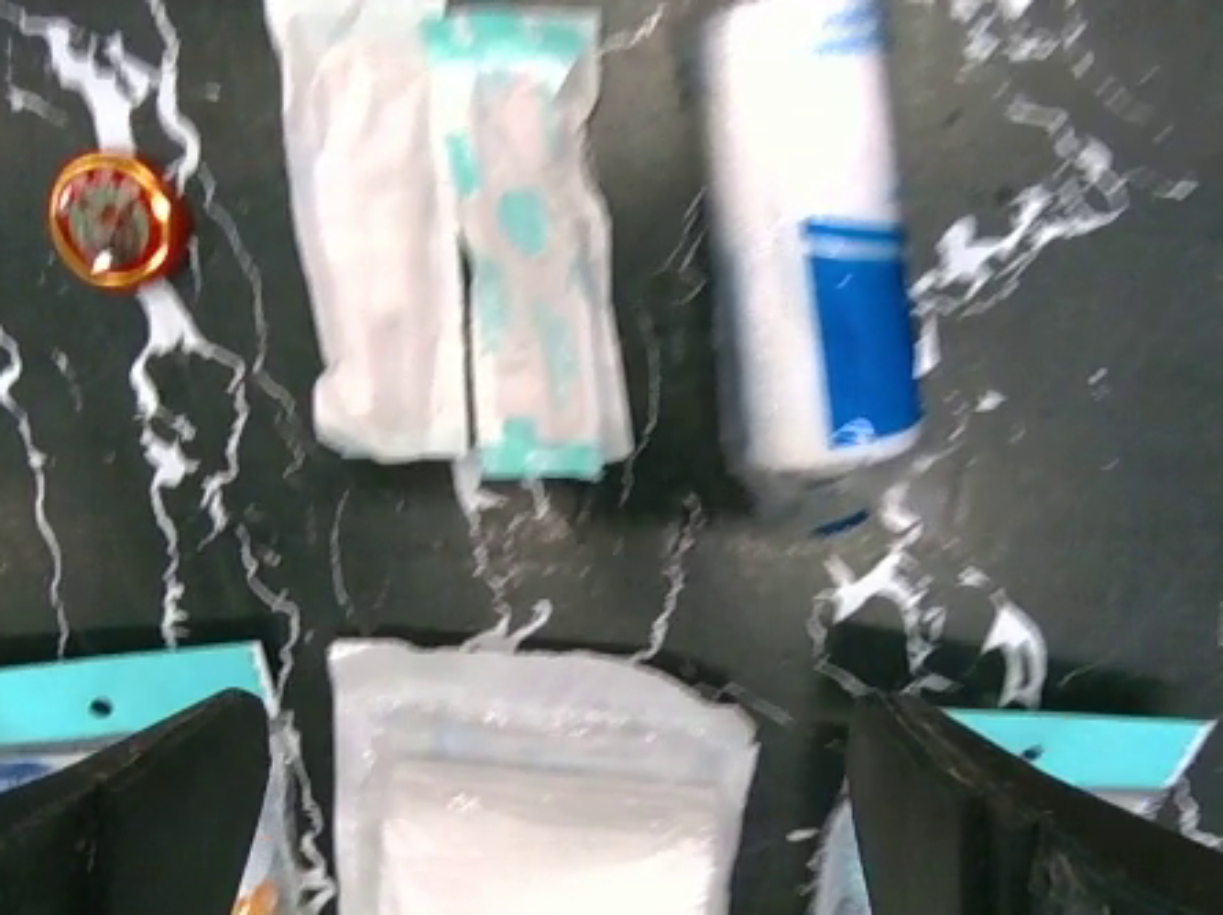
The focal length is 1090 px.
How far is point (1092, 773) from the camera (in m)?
0.235
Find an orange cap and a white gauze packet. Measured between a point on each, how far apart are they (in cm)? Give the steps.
Orange cap: at (111, 215), depth ≈ 20.8 cm
White gauze packet: at (540, 880), depth ≈ 25.0 cm
Difference across the image ≈ 16.1 cm
Depth difference = 25.0 − 20.8 = 4.2 cm
Total distance = √(difference across the image² + depth difference²) = √(16.1² + 4.2²) = 16.6 cm
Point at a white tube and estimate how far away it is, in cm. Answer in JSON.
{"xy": [812, 251], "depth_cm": 18.4}
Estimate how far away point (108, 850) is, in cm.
9.8
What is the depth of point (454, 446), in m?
0.224
